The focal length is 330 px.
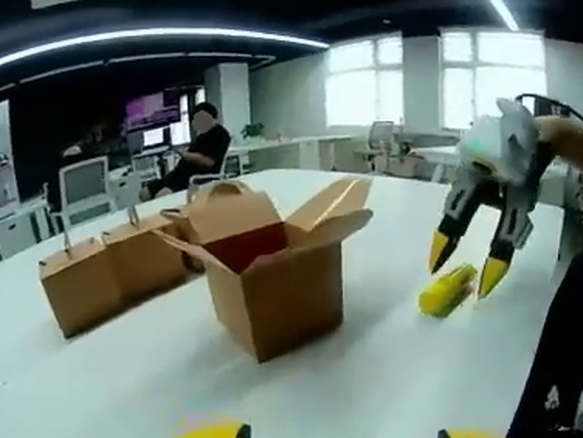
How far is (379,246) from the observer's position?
0.482 metres

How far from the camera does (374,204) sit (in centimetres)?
72.6

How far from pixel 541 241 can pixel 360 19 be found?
4.774m

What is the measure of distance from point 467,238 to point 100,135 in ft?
18.666

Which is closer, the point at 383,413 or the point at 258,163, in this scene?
the point at 383,413

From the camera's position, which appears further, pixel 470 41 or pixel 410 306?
pixel 470 41

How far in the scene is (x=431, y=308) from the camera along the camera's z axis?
11.35 inches

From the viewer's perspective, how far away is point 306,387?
0.223 m

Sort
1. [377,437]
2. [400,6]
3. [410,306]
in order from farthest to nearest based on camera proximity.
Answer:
[400,6], [410,306], [377,437]

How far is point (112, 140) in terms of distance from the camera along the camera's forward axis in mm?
4843

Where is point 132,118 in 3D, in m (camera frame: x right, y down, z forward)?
(-1.652, -1.092, 3.017)

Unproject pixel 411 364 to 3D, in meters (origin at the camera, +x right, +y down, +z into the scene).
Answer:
(0.096, 0.115, 0.231)

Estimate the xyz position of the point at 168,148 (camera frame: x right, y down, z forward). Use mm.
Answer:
(-1268, -758, 3163)

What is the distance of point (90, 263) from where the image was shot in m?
0.336

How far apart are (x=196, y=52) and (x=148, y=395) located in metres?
5.940

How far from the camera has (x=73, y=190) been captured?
2.172m

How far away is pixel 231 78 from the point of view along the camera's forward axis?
612.7cm

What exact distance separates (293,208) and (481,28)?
15.748 feet

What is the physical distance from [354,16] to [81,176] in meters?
3.971

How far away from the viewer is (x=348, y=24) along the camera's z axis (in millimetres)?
4371

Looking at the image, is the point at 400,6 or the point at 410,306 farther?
the point at 400,6

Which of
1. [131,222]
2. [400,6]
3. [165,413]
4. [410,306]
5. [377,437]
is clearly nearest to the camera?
[377,437]

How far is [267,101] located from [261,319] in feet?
22.137
